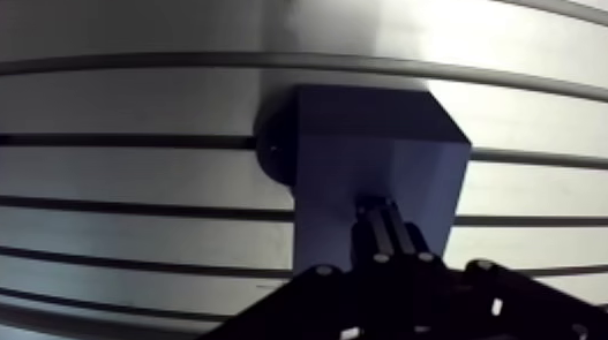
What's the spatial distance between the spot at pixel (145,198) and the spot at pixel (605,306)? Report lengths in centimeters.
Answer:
I get 41.4 cm.
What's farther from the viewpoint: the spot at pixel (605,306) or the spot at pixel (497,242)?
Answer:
The spot at pixel (605,306), by depth.
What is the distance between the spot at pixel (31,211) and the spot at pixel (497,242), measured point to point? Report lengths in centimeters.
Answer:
Somewhere around 33.9 cm.
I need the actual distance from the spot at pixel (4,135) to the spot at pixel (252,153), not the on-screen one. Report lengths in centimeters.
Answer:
They're about 17.9 cm apart.
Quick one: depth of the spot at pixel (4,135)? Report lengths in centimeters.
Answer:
Roughly 25.7 cm from the viewpoint.
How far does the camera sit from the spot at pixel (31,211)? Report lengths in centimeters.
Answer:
Close to 27.9 cm.
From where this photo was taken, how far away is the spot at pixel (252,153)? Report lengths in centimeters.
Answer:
I'd estimate 25.9 cm.
